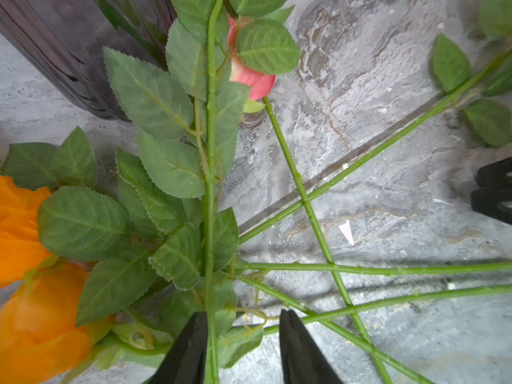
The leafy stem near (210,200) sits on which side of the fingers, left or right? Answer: Left
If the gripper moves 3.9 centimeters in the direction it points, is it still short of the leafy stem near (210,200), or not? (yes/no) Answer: Yes
